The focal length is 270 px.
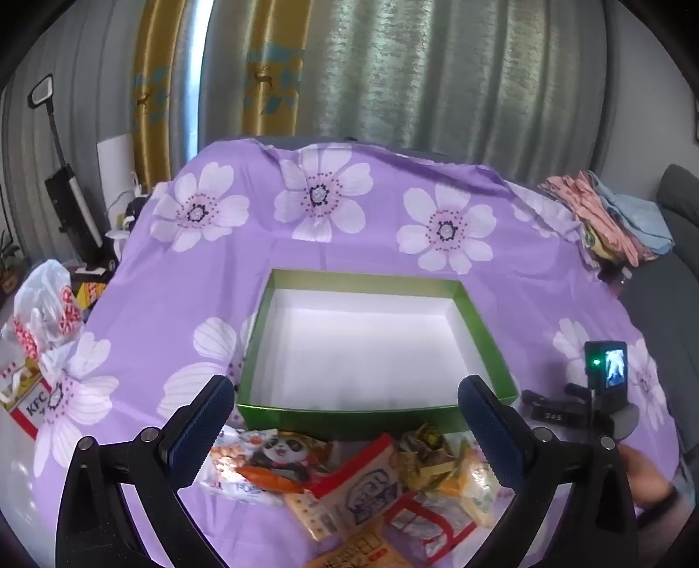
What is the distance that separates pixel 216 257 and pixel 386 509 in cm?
46.5

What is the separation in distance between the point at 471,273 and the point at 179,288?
546 millimetres

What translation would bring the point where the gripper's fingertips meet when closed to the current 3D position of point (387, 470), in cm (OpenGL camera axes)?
(3.1, -9.6, -4.3)

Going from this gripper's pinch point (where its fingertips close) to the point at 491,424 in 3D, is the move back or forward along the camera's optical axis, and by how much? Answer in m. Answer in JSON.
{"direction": "back", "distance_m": 0.055}

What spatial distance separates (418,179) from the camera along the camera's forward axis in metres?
0.55

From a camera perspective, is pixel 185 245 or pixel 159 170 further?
pixel 159 170

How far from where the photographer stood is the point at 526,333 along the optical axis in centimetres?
39.0

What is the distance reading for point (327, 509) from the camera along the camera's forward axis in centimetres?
13.9

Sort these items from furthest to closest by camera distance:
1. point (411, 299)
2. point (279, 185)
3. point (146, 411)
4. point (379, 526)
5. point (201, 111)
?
1. point (201, 111)
2. point (279, 185)
3. point (411, 299)
4. point (146, 411)
5. point (379, 526)

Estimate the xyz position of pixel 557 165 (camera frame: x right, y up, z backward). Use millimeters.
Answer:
(991, 628, -860)

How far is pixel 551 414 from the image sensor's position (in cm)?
24.1

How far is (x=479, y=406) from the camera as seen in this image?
0.287 feet

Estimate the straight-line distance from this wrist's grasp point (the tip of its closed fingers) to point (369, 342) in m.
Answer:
0.23

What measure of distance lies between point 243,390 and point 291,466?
78 mm

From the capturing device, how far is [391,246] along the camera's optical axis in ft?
1.89

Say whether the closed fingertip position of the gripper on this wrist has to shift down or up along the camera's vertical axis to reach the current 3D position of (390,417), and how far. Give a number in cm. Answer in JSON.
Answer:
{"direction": "down", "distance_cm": 6.7}

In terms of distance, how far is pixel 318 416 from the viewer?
20.4 centimetres

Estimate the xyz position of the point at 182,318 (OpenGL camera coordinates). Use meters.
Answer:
(-0.238, -0.028, -0.337)

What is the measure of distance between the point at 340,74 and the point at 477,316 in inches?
35.74

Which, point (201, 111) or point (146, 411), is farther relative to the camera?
point (201, 111)

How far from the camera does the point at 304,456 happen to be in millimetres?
179

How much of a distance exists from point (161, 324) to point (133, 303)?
0.287 ft

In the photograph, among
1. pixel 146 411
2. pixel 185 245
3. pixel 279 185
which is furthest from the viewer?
pixel 279 185

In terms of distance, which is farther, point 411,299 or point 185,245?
point 185,245

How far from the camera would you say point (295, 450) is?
0.598 feet

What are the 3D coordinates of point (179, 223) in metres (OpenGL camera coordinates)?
(-0.377, 0.168, -0.506)

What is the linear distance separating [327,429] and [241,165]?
0.56 m
